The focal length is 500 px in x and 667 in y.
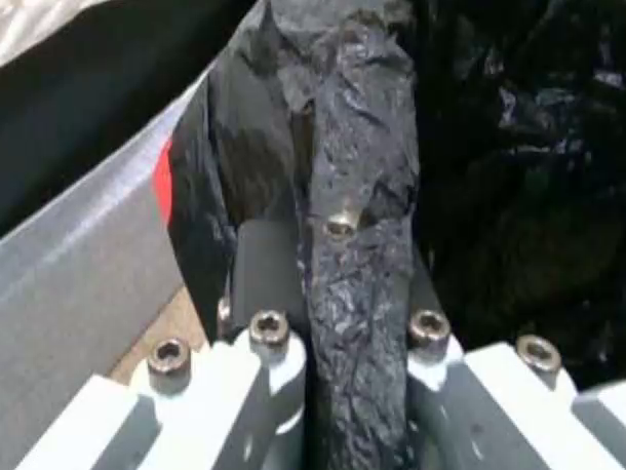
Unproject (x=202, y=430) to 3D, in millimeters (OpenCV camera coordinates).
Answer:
(-17, 22, 74)

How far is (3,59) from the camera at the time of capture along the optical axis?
33.7 centimetres

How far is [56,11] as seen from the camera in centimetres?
36.8

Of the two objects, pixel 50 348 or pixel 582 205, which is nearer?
pixel 582 205

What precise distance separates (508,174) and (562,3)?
0.050m

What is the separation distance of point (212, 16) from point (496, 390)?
0.642 meters

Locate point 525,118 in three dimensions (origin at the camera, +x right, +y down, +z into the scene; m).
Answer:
(0.079, -0.033, 0.193)

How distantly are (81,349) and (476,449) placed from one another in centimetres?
51.2

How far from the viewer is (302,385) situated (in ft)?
0.307

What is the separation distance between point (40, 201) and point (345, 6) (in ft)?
1.384

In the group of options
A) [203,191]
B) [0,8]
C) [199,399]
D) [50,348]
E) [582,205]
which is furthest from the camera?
[50,348]

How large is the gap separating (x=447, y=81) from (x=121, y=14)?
1.379 feet

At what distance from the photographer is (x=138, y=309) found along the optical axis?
0.585 metres

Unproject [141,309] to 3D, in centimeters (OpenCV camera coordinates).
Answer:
(-20.8, 6.7, 59.2)

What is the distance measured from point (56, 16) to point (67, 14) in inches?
0.62

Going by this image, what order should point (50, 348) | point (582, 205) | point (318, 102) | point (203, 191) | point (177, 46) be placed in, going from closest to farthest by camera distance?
point (318, 102)
point (203, 191)
point (582, 205)
point (50, 348)
point (177, 46)

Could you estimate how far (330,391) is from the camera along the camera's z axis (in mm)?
91

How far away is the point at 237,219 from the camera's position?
0.140m

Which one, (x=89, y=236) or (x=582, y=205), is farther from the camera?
(x=89, y=236)

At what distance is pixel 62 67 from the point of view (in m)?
0.433

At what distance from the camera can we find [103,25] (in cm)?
46.6

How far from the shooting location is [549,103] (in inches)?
7.61

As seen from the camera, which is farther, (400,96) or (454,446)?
(400,96)
